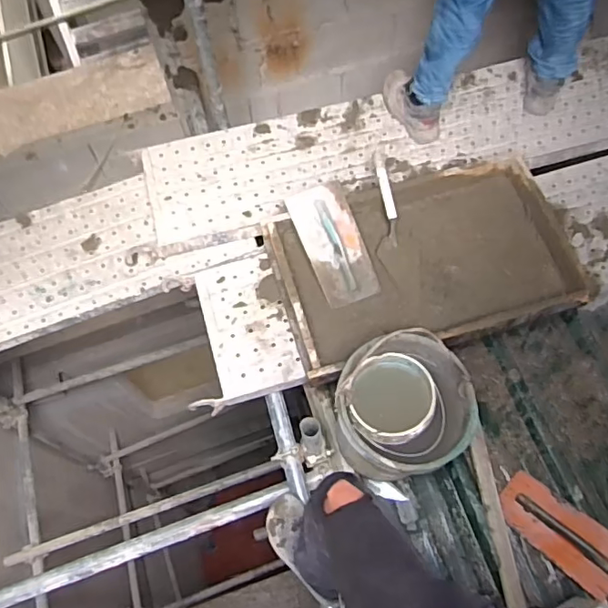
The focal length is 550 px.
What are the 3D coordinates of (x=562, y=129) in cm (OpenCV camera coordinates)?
(84.2, -56.7, 180.5)

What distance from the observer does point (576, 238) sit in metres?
1.630

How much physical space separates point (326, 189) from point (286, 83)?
38.12 inches

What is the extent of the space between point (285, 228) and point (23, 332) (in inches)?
32.60

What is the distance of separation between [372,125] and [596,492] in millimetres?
1293

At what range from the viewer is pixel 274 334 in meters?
1.525

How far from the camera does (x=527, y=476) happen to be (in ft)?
4.702

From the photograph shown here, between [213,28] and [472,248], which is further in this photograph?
[213,28]

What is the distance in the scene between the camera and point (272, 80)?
7.476ft

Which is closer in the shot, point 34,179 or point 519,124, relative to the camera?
point 519,124

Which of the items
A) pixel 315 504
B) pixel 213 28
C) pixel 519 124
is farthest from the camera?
pixel 213 28

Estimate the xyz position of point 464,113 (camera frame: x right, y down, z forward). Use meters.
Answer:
(0.533, -0.631, 1.844)

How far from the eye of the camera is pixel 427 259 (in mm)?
1551

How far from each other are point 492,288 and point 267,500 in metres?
0.869

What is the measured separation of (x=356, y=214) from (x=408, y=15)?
1.100m

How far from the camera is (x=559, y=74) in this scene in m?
1.666

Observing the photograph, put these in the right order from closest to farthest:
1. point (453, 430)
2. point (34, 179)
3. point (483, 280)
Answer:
point (453, 430)
point (483, 280)
point (34, 179)

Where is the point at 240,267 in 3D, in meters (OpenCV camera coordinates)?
(-0.185, -0.107, 1.631)

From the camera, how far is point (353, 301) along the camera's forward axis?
1509 mm

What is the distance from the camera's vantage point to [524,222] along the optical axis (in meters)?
1.615

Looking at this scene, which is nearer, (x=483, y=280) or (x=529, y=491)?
(x=529, y=491)

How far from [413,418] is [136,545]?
0.812 m

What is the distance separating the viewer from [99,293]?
5.401 ft
